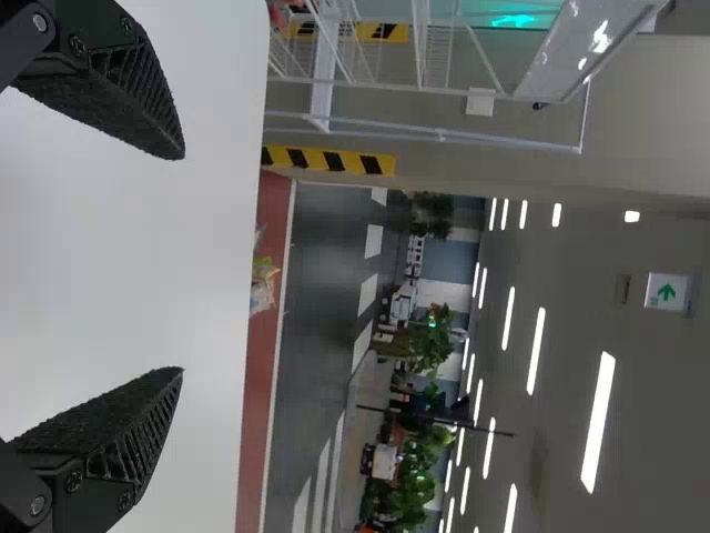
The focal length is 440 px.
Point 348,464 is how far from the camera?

712.1 cm

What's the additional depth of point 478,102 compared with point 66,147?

173.5 cm

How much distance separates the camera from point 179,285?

41.4 cm

